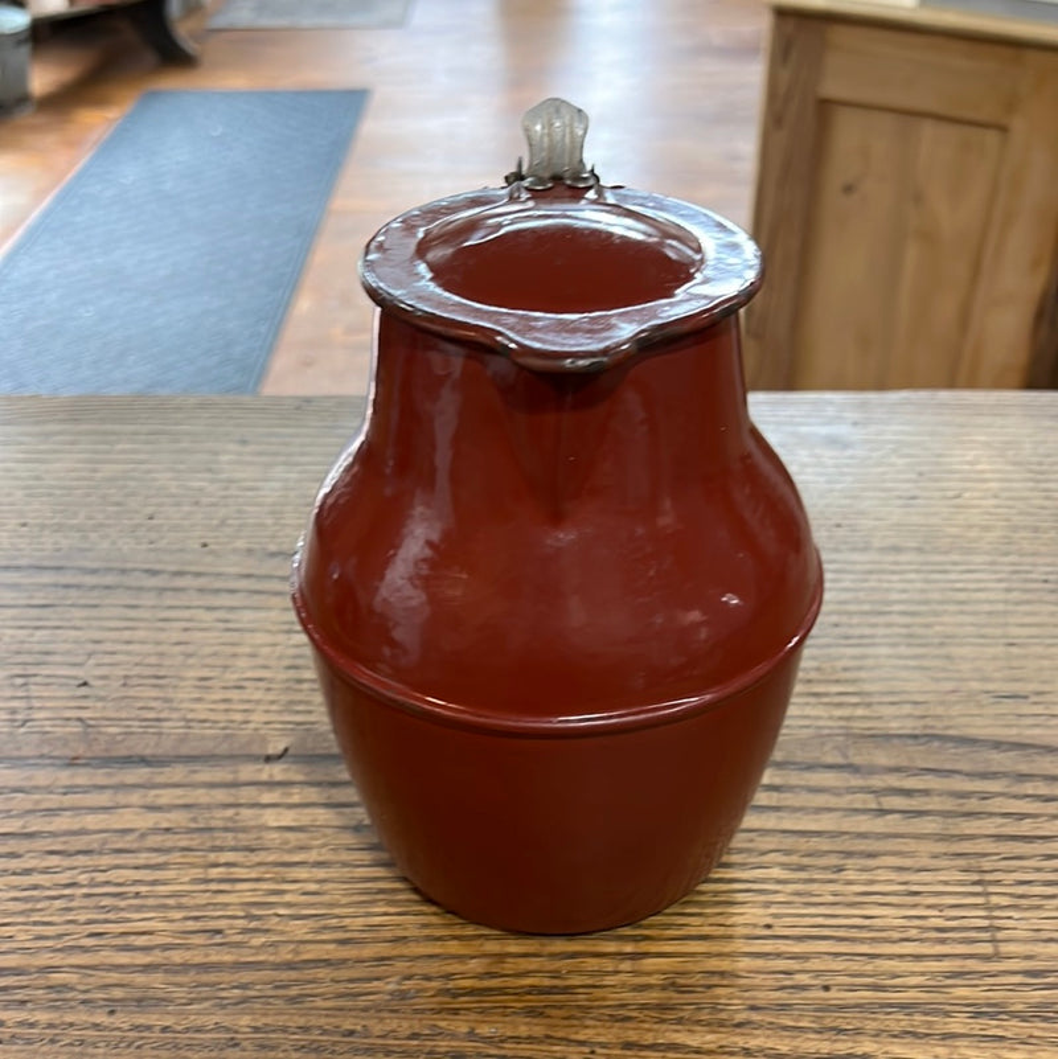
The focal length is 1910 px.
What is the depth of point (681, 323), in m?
0.472
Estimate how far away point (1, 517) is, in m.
0.740
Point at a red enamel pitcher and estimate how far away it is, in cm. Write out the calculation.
Position in the image: (558, 550)
Edge pixels: (552, 927), (558, 101)
Span in pixels = sqrt((558 - 552)^2 + (927 - 101)^2) = 826 px
Real span ≈ 21.4 cm
Depth = focal length * real span / span in pixels = 1910 * 21.4 / 826 = 49.5 cm
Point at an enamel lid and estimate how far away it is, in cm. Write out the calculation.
Position in the image: (558, 258)
Edge pixels: (364, 254), (761, 266)
Span in pixels = sqrt((761 - 364)^2 + (266 - 254)^2) = 397 px
Real span ≈ 10.2 cm
Depth = focal length * real span / span in pixels = 1910 * 10.2 / 397 = 49.1 cm
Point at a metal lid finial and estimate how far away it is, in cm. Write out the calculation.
Position in the image: (554, 147)
Edge pixels: (552, 185), (556, 98)
Span in pixels = sqrt((556 - 552)^2 + (185 - 98)^2) = 87 px
Real span ≈ 2.4 cm
Depth = focal length * real span / span in pixels = 1910 * 2.4 / 87 = 52.7 cm
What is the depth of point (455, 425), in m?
0.488
